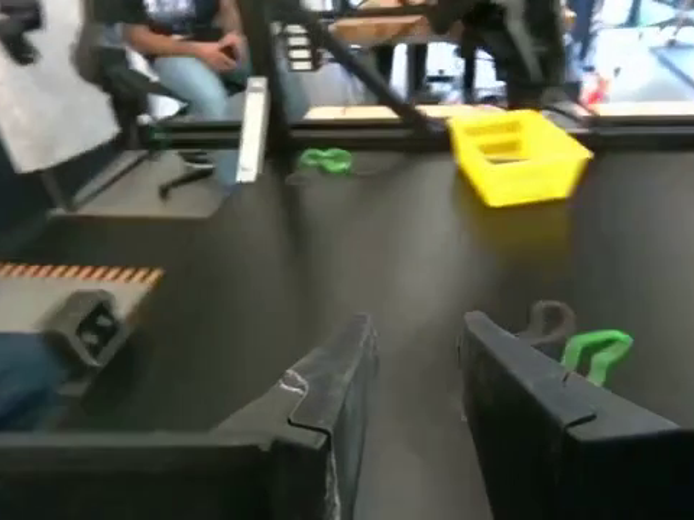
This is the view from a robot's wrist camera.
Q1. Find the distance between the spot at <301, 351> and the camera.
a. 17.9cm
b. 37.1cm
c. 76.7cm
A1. b

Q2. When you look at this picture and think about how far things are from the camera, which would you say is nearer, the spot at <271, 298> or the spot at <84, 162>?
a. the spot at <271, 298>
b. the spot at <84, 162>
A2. a

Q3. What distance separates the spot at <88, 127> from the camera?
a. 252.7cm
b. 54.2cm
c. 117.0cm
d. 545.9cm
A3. a

